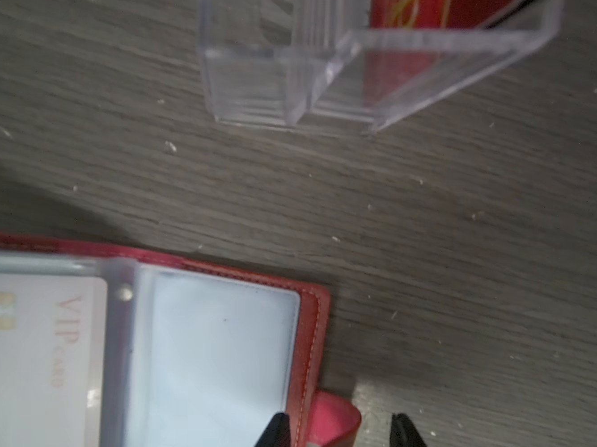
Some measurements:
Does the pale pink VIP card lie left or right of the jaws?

From what I can see, left.

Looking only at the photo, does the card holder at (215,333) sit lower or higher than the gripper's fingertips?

The card holder at (215,333) is higher in the photo.

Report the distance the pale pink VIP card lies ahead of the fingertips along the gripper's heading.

The pale pink VIP card is 0.6 inches ahead.

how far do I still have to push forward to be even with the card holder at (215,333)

I'd say 1.1 inches.

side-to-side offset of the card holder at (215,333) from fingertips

Approximately 1.8 inches to the left.

